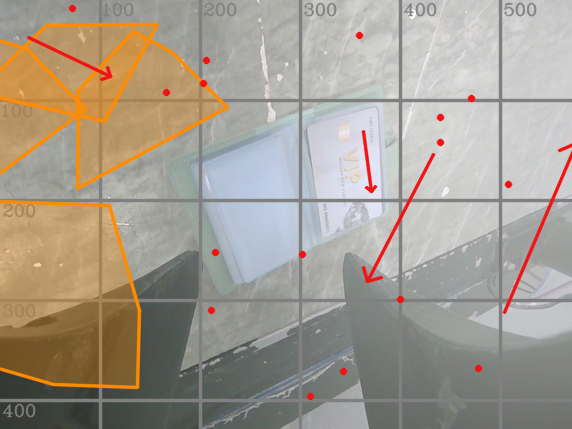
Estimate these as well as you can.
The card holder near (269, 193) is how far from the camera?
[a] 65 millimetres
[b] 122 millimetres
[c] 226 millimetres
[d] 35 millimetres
[c] 226 millimetres

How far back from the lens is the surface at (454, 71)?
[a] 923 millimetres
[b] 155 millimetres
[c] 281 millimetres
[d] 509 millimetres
[c] 281 millimetres

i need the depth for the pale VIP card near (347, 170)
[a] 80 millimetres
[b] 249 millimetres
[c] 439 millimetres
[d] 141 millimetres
[b] 249 millimetres

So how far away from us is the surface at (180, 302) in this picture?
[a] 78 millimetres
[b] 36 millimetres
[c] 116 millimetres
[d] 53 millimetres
[c] 116 millimetres

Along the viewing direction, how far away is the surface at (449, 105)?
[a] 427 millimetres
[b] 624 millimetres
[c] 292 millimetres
[c] 292 millimetres

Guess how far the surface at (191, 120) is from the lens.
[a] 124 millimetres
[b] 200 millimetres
[b] 200 millimetres

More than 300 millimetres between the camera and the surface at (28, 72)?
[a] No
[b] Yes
[a] No

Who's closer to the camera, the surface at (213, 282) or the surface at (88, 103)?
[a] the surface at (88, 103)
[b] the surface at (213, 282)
[a] the surface at (88, 103)

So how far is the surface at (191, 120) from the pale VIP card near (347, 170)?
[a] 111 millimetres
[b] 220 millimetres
[a] 111 millimetres

